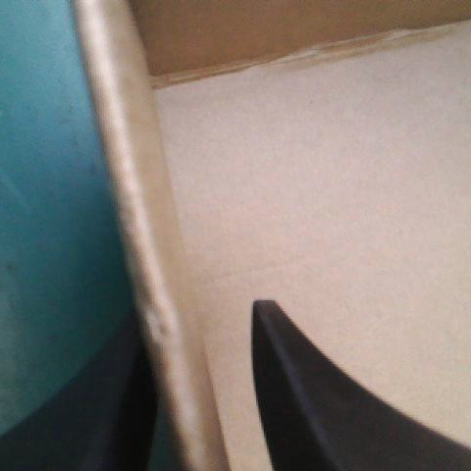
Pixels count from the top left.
Measured at the fingertips, my distance to the box at pixel x=313, y=152 is 0.080 metres.
